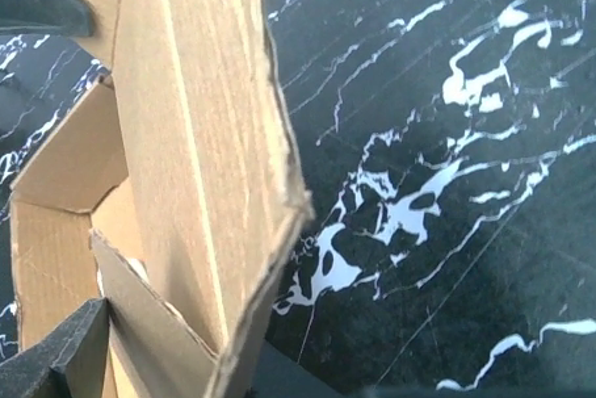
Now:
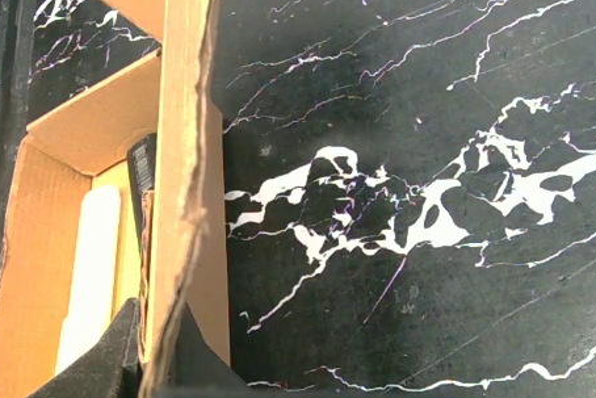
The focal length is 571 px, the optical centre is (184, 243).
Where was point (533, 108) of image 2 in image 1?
[388, 140]
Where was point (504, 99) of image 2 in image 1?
[363, 139]
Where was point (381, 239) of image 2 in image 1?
[290, 296]
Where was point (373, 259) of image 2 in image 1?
[287, 317]
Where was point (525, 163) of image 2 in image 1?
[393, 191]
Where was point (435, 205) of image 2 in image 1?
[328, 251]
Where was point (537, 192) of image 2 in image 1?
[409, 214]
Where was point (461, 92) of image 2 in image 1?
[328, 144]
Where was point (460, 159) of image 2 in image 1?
[339, 203]
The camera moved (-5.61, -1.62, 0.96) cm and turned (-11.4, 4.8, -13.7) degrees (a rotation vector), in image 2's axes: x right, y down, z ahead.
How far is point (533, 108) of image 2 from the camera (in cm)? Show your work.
Same point in image 1: (388, 140)
Lens distortion: small
Without the rotation = (388, 140) rotated by (11.4, -4.8, 13.7) degrees = (377, 71)
Disparity in x = 377 − 533 = -156 px
Pixels from centre = 377 − 184 = 193 px
Depth = (focal length × move right − pixels from centre × move ahead) ÷ disparity = (571 × (-5.61) − 193 × 0.96) ÷ (-156) = (-3203.31 − 185.28) ÷ (-156) = -3388.59 ÷ (-156) = 21.7 cm
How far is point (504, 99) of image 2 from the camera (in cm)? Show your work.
Same point in image 1: (363, 139)
Lens distortion: small
Without the rotation = (363, 139) rotated by (11.4, -4.8, 13.7) degrees = (353, 63)
Disparity in x = 353 − 504 = -151 px
Pixels from centre = 353 − 184 = 169 px
Depth = (focal length × move right − pixels from centre × move ahead) ÷ disparity = (571 × (-5.61) − 169 × 0.96) ÷ (-151) = (-3203.31 − 162.24) ÷ (-151) = -3365.55 ÷ (-151) = 22.3 cm
